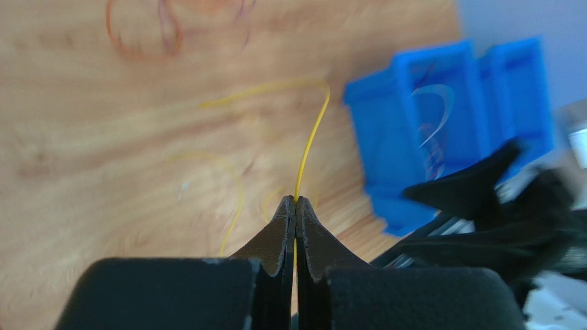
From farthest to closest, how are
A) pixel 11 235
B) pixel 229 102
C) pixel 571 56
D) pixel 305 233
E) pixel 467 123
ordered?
pixel 571 56 → pixel 467 123 → pixel 229 102 → pixel 11 235 → pixel 305 233

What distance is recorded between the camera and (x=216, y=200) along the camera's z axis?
0.340 metres

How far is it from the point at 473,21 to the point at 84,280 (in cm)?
77.5

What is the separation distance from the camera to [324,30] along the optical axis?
0.413m

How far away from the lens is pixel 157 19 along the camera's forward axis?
1.003 ft

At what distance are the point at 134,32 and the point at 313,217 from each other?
292mm

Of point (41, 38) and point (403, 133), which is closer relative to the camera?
point (41, 38)

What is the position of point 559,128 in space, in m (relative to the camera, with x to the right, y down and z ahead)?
(0.498, -0.075, 0.559)

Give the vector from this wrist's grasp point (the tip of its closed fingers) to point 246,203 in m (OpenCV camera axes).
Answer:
(-0.061, 0.024, 0.208)

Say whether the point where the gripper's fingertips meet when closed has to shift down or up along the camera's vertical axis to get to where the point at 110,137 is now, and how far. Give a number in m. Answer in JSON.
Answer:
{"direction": "up", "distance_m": 0.048}

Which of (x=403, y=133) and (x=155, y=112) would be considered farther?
(x=403, y=133)

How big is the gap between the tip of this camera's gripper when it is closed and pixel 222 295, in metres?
0.119

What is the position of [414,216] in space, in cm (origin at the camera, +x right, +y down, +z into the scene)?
(14.6, 6.1, 37.2)

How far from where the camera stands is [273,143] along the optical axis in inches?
14.78

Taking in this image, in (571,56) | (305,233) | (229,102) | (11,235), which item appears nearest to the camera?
(305,233)

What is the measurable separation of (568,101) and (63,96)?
759 mm

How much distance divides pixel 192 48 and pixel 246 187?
167 mm

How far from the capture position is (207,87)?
333mm

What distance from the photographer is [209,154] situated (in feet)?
1.099

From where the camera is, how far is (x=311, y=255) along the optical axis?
7.8cm

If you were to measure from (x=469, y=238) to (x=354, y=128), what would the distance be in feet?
0.784

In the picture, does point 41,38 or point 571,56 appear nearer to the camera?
point 41,38

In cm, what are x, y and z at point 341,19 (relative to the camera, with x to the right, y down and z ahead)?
(6.3, -21.5, 42.8)

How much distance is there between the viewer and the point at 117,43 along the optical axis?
0.288 m

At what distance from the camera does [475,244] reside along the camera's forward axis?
22.7 centimetres

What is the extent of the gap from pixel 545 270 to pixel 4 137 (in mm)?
434

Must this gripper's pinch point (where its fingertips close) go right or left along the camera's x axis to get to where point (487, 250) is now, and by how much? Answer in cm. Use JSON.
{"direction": "right", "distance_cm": 14.5}
